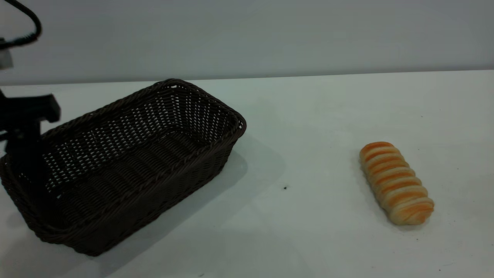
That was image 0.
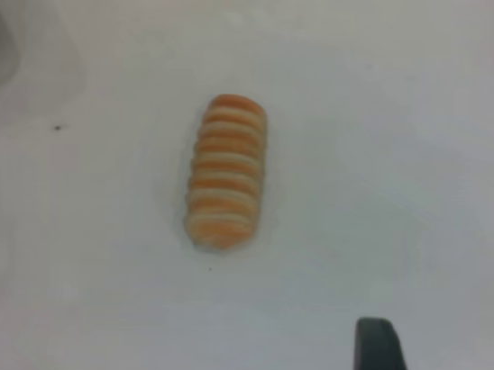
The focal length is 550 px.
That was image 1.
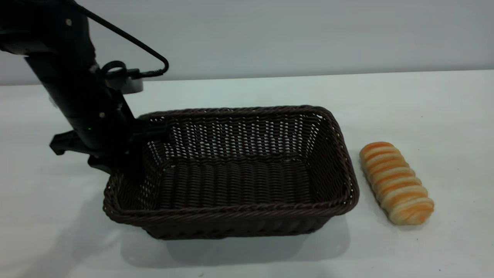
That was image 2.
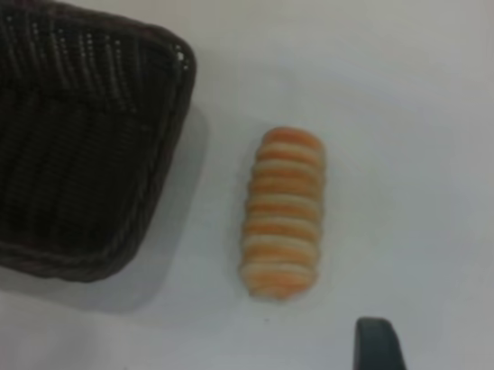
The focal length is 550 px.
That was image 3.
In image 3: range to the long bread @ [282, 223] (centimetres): 41.6
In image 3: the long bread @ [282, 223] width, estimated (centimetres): 6.1
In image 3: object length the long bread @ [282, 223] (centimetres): 14.1
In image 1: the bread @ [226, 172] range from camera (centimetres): 45.5
